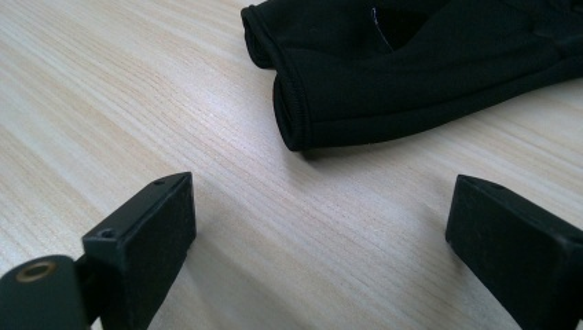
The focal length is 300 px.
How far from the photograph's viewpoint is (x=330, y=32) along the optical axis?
0.376ft

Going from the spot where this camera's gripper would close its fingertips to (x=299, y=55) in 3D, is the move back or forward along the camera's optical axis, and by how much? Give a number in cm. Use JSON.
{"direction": "back", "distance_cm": 1.8}

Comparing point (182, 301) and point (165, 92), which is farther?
point (165, 92)

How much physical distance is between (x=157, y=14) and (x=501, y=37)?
0.536 ft

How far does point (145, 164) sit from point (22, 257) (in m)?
0.05

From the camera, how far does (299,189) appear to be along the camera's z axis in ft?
0.36

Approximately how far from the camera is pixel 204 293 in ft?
0.30

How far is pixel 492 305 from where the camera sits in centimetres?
9.0

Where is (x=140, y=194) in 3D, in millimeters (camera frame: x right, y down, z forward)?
(-33, 7, 65)

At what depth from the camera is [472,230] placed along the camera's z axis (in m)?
0.08

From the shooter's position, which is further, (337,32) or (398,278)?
(337,32)

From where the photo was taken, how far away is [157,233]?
0.06 metres

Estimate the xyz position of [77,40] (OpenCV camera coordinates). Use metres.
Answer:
(-0.105, -0.061, 0.146)

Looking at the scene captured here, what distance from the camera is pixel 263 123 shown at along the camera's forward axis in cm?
12.3

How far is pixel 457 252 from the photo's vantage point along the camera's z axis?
0.09 metres

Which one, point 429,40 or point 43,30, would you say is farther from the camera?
point 43,30

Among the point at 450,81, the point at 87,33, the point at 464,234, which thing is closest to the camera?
the point at 464,234

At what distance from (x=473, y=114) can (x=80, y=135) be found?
16.2cm

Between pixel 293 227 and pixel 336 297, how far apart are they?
0.084ft

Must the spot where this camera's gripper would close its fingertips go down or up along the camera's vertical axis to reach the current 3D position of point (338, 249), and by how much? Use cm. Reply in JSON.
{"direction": "down", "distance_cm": 2.1}

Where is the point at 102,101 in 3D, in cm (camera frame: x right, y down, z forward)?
(-8.1, -2.7, 12.8)

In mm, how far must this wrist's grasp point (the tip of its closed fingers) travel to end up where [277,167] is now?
15

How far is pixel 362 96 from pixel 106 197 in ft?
0.32

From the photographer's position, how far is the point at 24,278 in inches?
1.79

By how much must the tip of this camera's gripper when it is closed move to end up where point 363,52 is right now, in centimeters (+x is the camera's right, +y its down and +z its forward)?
(2.1, -5.3, 1.0)

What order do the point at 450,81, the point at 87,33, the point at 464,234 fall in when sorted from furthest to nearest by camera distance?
the point at 87,33, the point at 450,81, the point at 464,234

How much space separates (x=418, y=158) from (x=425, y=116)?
1.6 cm
